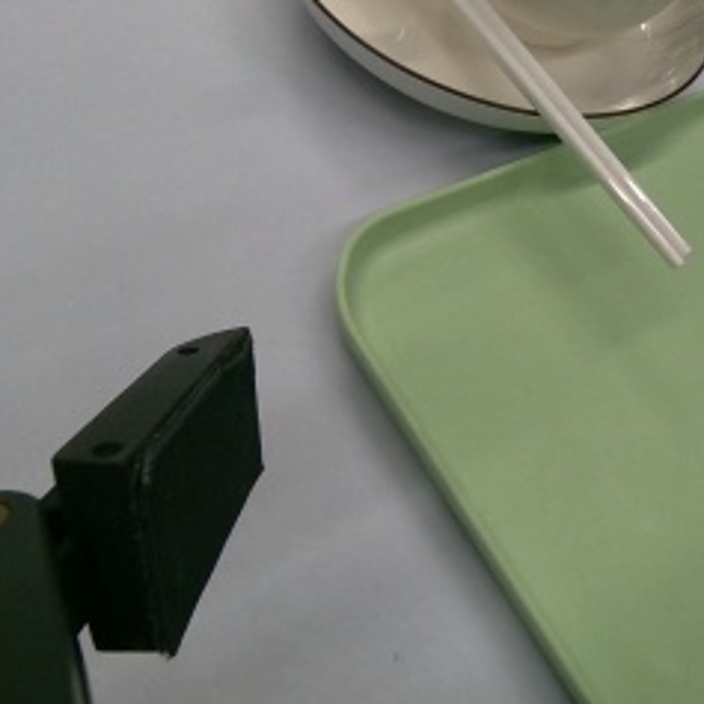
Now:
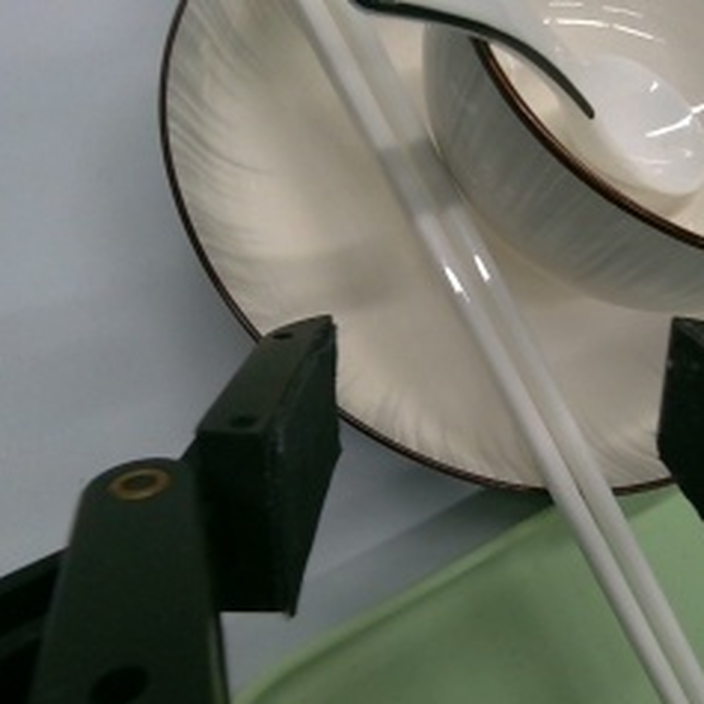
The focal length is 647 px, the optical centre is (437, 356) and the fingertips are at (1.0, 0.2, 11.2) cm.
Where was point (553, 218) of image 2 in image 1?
out of view
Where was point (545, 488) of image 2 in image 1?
[536, 106]
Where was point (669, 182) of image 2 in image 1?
out of view
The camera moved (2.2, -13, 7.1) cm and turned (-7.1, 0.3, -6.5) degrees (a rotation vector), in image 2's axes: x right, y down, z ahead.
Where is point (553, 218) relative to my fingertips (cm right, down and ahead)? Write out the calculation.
Match in image 1: out of view, so can't triangulate
Estimated depth ≈ 12.1 cm
Right of the camera = (x − centre x) × depth ÷ focal length = (553 − 437) × 12.1 ÷ 647 = 2.2 cm
Down from the camera = (y − centre y) × depth ÷ focal length = (218 − 356) × 12.1 ÷ 647 = -2.6 cm
From the fingertips = (right, down, depth) − fingertips = (2.2, -2.6, 12.1) − (1.0, 0.2, 11.2) = (1.2, -2.8, 0.9) cm
Between the fingers? no
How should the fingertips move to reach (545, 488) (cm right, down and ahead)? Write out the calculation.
Match in image 1: (536, 106)
Lens distortion: small
Without the rotation = (536, 106) rotated by (7.1, -0.3, 6.5) degrees = (572, 23)
Disparity in y = 23 − 488 = -465 px
Pixels from centre = 23 − 356 = -333 px
Depth = (focal length × move down − pixels from centre × move ahead) ÷ disparity = (647 × (-13) − (-333) × 7.1) ÷ (-465) = (-8411 − (-2364.3)) ÷ (-465) = -6046.7 ÷ (-465) = 13.0 cm
Right of the camera = (x − centre x) × depth ÷ focal length = (545 − 437) × 13.0 ÷ 647 = 2.2 cm
Down from the camera = (y − centre y) × depth ÷ focal length = (488 − 356) × 13.0 ÷ 647 = 2.7 cm
From the fingertips = (right, down, depth) − fingertips = (2.2, 2.7, 13.0) − (1.0, 0.2, 11.2) = (1.2, 2.5, 1.8) cm
Between the fingers? no
